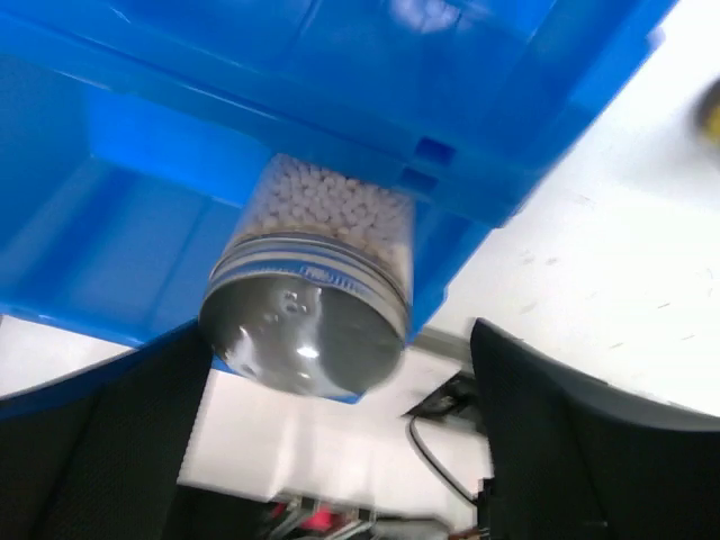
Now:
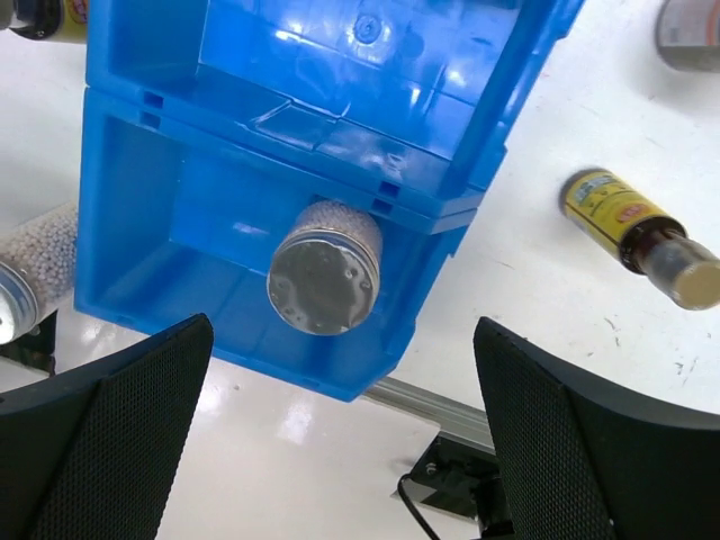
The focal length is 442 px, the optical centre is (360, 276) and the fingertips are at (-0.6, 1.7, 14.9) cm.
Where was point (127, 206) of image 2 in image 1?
out of view
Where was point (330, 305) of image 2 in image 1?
[317, 369]
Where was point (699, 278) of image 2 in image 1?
out of view
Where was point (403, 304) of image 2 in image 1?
[431, 268]
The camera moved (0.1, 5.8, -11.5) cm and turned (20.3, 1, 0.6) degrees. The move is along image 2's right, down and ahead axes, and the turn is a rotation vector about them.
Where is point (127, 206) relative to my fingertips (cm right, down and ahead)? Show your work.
Same point in image 1: out of view, so can't triangulate
Depth by eye ≈ 30.0 cm
Right of the camera ≈ -16.0 cm
Down from the camera ≈ -4.8 cm
Offset = (right, down, depth) - fingertips = (-16.0, -4.8, 30.0) - (-0.6, 1.7, 14.9) = (-15.4, -6.5, 15.1) cm
Is that point where the fingertips would close? no
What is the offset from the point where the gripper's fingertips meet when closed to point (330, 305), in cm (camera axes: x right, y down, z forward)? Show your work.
Same point in image 1: (317, 369)
Lens distortion: small
With the camera's turn undone = (317, 369) rotated by (-20.3, -1, -0.6) degrees = (304, 555)
Parallax in y = 555 - 305 = 250 px
Pixels from centre = 555 - 276 = 279 px
Depth = (focal length * move down - pixels from centre * move ahead) / parallax = (442 * 5.8 - 279 * (-11.5)) / 250 = (2563.6 - (-3208.5)) / 250 = 5772.1 / 250 = 23.1 cm
Right of the camera = (x - centre x) * depth / focal length = (330 - 360) * 23.1 / 442 = -1.6 cm
Down from the camera = (y - centre y) * depth / focal length = (305 - 276) * 23.1 / 442 = 1.5 cm
Offset = (right, down, depth) - fingertips = (-1.6, 1.5, 23.1) - (-0.6, 1.7, 14.9) = (-1.0, -0.2, 8.2) cm
Is that point where the fingertips would close? no
